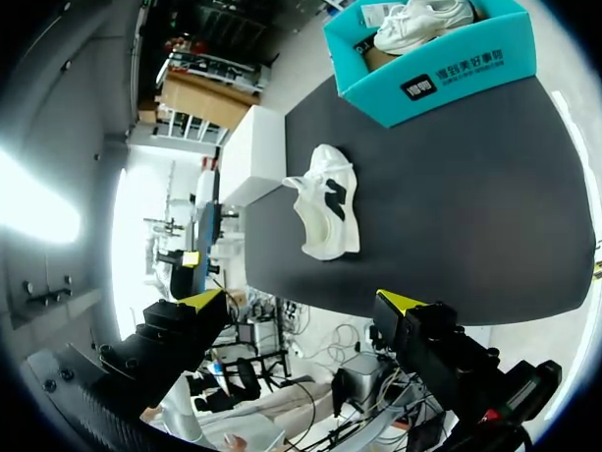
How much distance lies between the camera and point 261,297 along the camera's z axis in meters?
2.269

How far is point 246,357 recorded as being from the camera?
7.139 feet

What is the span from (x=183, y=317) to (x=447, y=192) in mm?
393

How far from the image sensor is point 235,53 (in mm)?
2792

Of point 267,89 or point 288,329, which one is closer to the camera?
point 288,329

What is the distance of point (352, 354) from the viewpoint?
4.295ft

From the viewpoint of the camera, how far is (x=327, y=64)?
172.3cm

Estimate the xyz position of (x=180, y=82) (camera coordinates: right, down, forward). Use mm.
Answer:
(-1917, -2251, 2280)

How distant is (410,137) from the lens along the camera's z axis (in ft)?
1.158

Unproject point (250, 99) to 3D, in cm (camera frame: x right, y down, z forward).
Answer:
(-85.7, -213.9, 300.1)

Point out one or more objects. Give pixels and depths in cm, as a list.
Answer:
- shoe (326,198): 43.8 cm

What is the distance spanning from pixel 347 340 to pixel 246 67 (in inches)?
160.44

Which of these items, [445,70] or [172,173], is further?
[172,173]

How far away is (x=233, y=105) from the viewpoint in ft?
9.619

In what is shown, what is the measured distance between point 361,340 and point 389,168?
1.284 metres

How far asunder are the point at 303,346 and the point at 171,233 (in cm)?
161.3

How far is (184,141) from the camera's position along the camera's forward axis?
13.671 ft

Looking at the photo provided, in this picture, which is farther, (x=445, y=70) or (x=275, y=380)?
(x=275, y=380)
